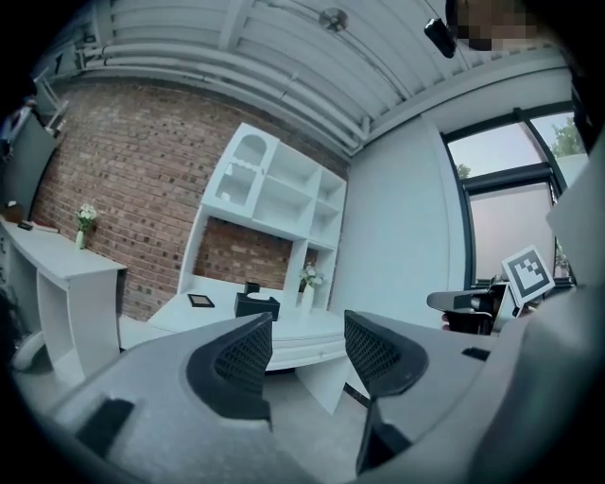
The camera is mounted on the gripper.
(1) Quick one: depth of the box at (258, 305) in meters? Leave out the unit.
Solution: 0.611
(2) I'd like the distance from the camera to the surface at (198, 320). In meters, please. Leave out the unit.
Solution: 0.439
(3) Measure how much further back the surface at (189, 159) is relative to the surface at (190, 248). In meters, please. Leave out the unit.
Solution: 0.193
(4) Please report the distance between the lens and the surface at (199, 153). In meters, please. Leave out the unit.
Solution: 0.885
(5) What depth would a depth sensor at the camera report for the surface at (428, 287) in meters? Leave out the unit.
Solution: 0.761
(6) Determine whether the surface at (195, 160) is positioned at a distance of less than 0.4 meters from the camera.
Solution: no
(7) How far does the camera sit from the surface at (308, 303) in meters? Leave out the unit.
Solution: 0.885
